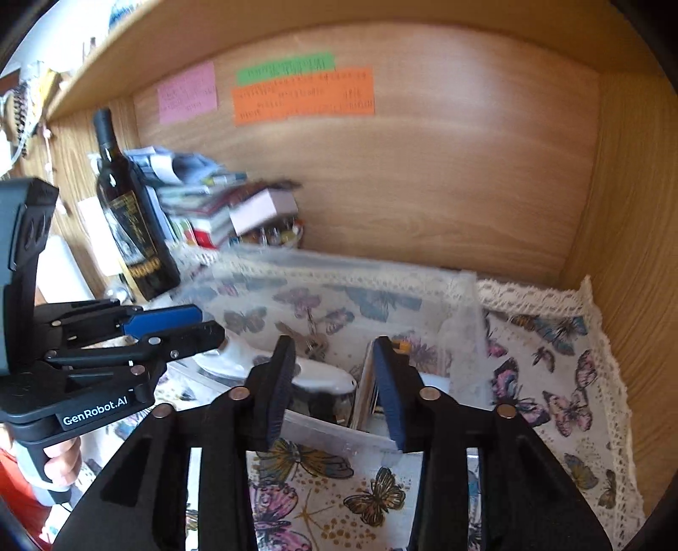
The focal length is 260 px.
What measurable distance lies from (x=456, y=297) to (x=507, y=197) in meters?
0.15

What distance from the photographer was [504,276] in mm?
337

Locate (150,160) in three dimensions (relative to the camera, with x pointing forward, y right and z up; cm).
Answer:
(25.3, -23.9, 15.9)

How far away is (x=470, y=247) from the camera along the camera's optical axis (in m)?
0.34

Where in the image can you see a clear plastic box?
[462, 297]

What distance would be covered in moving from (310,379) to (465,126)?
0.32 m

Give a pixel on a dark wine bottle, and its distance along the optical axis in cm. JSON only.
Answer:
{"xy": [127, 221], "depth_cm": 25.0}

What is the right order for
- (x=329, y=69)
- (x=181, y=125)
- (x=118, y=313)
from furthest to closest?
1. (x=181, y=125)
2. (x=329, y=69)
3. (x=118, y=313)

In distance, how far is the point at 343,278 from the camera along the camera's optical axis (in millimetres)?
328

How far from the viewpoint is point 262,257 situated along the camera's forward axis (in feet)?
0.91

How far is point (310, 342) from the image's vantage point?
254 mm

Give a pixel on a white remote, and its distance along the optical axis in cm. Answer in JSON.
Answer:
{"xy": [326, 375], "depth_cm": 20.4}

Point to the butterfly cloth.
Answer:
(559, 382)

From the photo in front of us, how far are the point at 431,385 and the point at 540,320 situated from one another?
0.20m

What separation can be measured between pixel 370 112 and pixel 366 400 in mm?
313

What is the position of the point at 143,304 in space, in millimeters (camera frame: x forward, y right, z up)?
(321, -288, -34)

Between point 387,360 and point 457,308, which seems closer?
point 387,360

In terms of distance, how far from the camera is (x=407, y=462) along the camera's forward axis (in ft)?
0.51

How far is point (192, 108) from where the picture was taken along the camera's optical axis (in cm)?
31.5

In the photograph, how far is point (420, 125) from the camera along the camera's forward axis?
264 mm

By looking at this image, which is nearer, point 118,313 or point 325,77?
point 118,313
